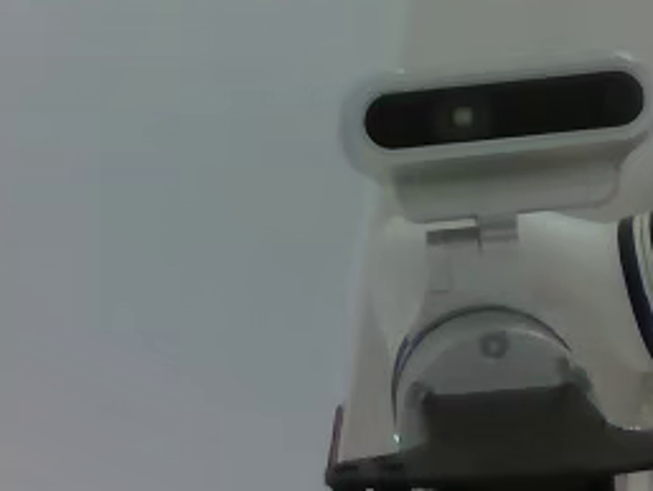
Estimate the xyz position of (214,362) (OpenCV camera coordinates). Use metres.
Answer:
(-0.062, 0.064, 0.861)

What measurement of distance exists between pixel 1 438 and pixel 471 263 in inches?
15.15

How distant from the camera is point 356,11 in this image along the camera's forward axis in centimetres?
86.1

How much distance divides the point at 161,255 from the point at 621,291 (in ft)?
1.14

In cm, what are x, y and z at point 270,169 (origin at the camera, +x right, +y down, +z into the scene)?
(-3.1, -4.3, 86.1)

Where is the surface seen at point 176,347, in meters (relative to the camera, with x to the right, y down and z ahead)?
(-0.083, 0.056, 0.862)

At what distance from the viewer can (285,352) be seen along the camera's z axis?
33.87 inches

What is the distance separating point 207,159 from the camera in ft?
2.83

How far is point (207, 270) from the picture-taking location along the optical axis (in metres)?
0.86

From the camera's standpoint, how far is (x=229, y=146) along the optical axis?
2.828 ft

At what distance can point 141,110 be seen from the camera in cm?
86.4

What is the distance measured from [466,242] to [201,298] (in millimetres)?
313

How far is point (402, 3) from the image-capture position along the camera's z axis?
865mm

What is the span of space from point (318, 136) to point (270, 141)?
2.7cm

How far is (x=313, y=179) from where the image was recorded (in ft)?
2.83

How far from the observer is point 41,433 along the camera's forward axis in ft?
2.83
